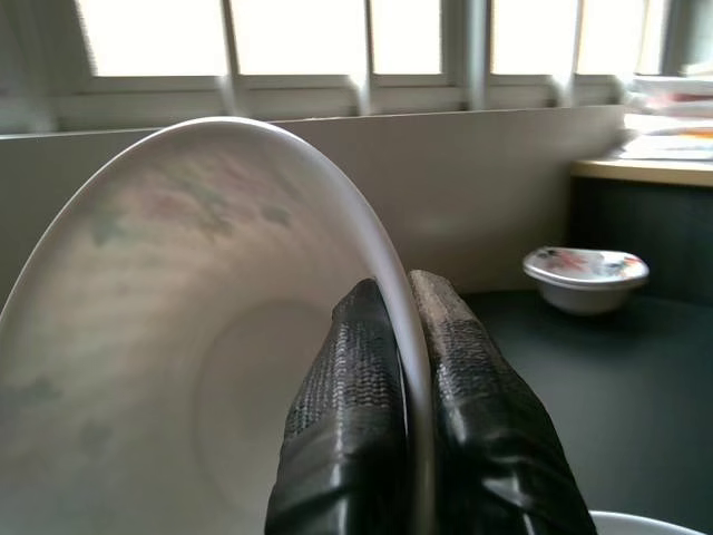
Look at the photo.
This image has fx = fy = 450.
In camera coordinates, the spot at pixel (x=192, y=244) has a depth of 14.2 centimeters.
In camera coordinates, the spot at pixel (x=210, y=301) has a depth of 15.1 centimeters.
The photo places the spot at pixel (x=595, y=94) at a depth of 88.0 centimeters.
